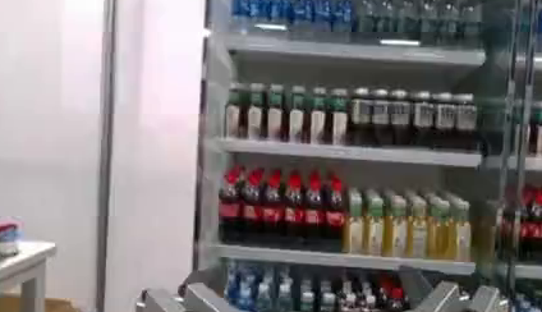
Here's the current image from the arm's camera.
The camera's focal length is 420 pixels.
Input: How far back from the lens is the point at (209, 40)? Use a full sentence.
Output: The point at (209, 40) is at a depth of 1348 mm.
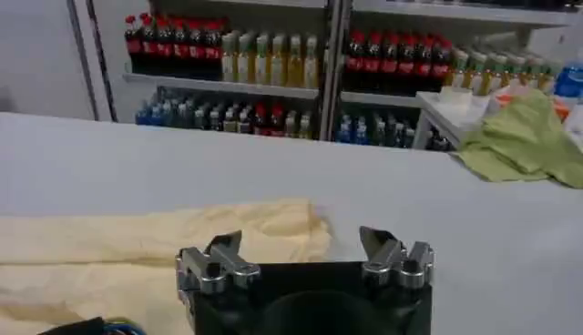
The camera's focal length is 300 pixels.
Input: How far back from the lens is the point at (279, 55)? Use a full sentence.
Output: The point at (279, 55) is at a depth of 1281 mm.
